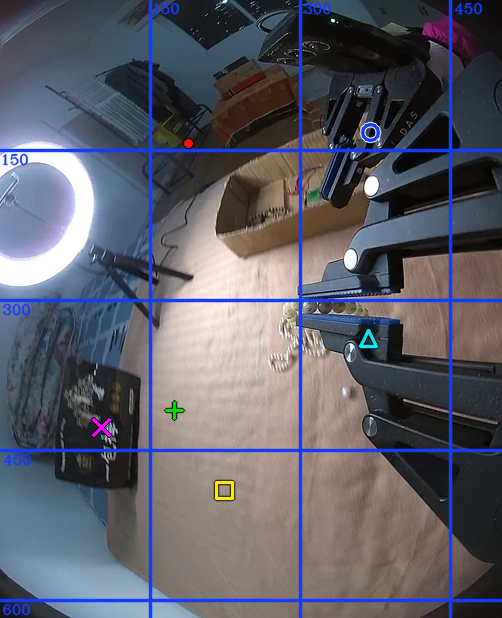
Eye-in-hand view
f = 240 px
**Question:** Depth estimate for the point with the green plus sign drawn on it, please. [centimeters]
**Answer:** 33.3 centimeters

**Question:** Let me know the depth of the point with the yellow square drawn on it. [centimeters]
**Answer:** 22.6 centimeters

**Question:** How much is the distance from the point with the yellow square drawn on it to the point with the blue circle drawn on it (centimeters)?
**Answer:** 37.6 centimeters

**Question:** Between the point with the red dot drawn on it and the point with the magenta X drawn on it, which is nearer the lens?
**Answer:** The point with the magenta X drawn on it

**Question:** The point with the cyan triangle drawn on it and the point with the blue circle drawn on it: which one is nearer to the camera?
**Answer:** The point with the cyan triangle drawn on it

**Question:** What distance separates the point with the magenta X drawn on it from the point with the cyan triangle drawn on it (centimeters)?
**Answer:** 43.2 centimeters

